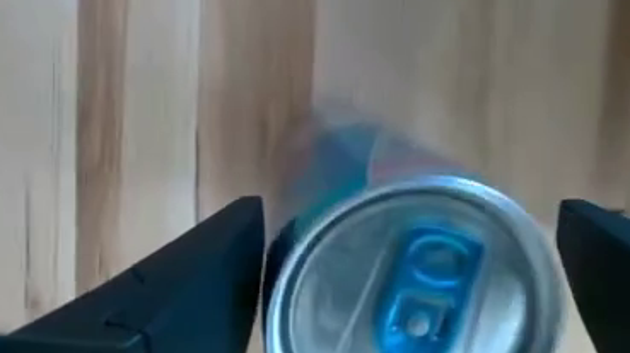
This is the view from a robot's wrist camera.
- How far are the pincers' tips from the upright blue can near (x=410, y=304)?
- Approx. 0.018 m.
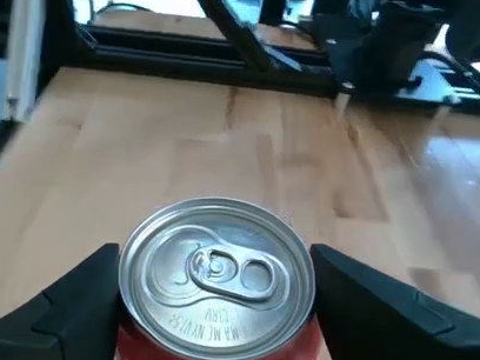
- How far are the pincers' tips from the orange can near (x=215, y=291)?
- Approx. 0.016 m.
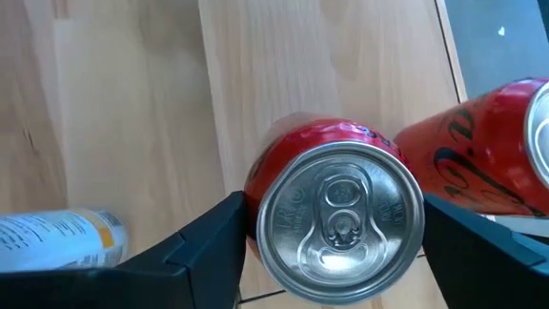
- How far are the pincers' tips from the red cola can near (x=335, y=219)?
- Approx. 0.016 m.
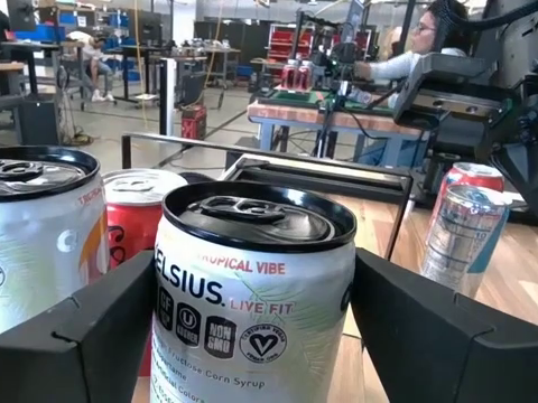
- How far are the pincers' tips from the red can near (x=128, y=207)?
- Approx. 0.097 m.
